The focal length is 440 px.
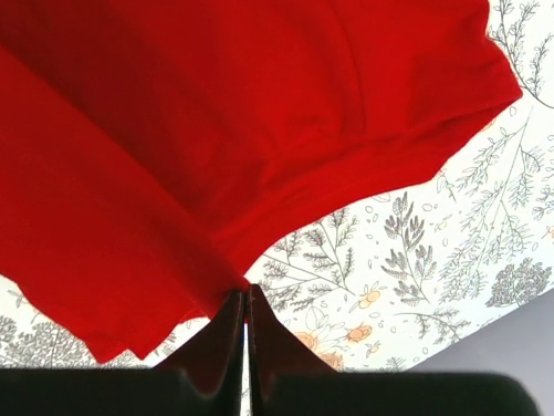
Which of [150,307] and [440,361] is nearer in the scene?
[150,307]

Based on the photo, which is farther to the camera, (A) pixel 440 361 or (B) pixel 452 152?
(A) pixel 440 361

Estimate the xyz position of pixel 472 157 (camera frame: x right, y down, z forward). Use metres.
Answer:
(0.116, -0.030, 0.268)

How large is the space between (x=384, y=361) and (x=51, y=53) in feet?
1.068

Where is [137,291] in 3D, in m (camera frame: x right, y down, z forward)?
(-0.071, 0.042, 0.214)

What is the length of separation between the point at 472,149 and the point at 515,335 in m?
0.230

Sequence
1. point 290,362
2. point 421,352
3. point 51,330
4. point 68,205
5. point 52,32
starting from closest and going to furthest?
point 290,362 < point 52,32 < point 68,205 < point 51,330 < point 421,352

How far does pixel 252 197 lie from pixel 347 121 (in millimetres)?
58

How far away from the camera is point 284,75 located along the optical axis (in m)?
0.195

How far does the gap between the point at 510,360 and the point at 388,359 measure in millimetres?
118

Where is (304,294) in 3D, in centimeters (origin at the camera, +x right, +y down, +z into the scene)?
(1.8, 5.7, 28.6)

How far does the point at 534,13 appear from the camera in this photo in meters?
0.227

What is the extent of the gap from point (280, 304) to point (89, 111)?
169 millimetres

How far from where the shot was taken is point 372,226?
0.892ft

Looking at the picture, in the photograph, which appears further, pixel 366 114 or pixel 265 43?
pixel 366 114

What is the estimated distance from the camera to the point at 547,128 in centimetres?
27.5

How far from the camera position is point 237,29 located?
0.584ft

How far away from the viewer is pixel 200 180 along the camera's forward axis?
20.7 cm

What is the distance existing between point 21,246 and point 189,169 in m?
0.083

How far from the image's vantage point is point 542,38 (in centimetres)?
23.7

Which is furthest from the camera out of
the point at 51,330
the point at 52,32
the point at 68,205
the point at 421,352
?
the point at 421,352

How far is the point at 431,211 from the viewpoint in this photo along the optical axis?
28.2 cm

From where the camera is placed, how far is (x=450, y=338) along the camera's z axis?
1.230 ft
